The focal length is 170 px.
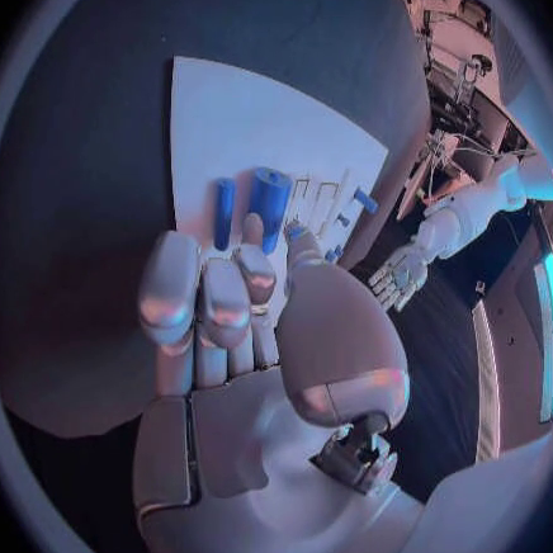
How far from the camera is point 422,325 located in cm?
109.8

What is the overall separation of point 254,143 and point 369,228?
1.733 feet

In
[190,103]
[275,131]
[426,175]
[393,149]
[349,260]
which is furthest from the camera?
[426,175]

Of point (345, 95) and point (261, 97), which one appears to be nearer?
point (261, 97)

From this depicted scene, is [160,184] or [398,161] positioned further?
[398,161]

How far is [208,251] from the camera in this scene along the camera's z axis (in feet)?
0.52

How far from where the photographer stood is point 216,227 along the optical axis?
0.14 metres

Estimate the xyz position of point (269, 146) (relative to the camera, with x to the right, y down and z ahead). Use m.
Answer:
(-0.006, -0.091, 0.133)

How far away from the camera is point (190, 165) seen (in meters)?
0.10

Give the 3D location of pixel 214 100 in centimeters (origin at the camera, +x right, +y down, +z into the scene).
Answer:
(-4.1, -9.2, 8.5)

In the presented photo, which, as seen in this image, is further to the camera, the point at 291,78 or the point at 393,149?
the point at 393,149

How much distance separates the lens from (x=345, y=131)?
0.18m

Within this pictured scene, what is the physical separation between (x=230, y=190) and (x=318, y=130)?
4.51 inches

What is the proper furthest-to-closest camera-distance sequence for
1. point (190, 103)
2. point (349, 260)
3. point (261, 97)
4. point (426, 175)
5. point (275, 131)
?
point (426, 175) > point (349, 260) > point (275, 131) > point (261, 97) > point (190, 103)

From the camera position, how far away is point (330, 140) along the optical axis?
0.17 m

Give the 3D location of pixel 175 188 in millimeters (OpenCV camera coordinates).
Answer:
(-73, -50, 104)

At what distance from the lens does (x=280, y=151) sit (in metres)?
0.14

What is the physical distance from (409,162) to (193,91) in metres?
0.67

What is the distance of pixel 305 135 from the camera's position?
14.7 cm

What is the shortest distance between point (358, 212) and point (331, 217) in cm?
13.1

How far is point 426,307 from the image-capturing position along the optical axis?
1225 mm

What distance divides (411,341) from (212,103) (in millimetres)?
1447

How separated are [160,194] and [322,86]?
0.17 metres
